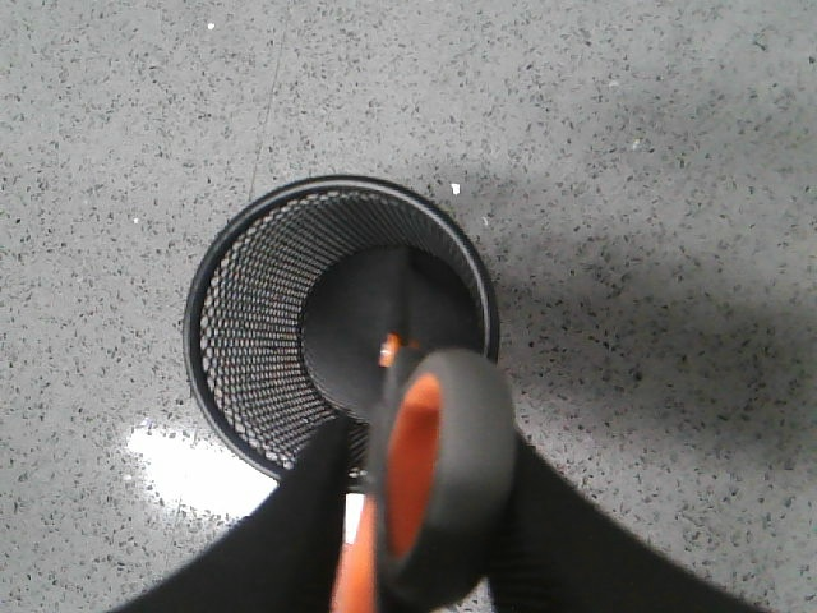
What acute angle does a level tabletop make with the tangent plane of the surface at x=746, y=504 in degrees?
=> 0 deg.
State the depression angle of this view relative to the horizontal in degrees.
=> 81 deg.
